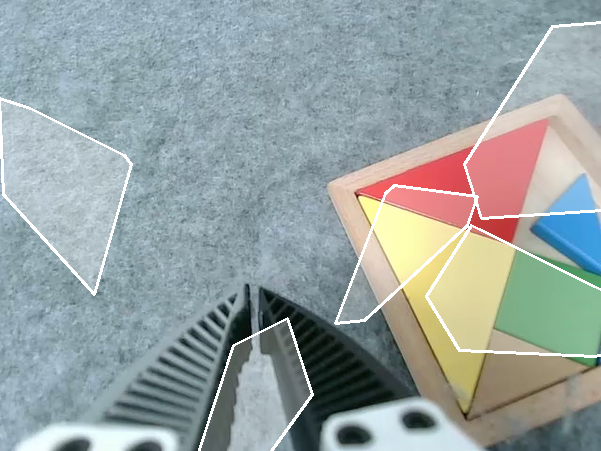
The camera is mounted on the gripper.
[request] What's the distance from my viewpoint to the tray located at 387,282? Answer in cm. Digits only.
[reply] 18.2
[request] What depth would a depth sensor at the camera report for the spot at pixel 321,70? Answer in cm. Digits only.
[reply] 24.0
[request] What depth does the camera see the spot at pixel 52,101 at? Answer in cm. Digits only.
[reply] 25.8
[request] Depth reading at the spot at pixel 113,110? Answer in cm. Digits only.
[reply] 24.9
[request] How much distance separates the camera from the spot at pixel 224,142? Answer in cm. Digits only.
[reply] 22.9
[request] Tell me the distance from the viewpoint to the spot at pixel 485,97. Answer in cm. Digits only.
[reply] 21.8
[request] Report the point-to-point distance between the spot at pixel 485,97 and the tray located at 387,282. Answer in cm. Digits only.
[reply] 11.3
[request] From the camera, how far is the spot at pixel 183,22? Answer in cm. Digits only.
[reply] 27.2
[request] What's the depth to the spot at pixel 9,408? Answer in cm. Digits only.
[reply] 18.8
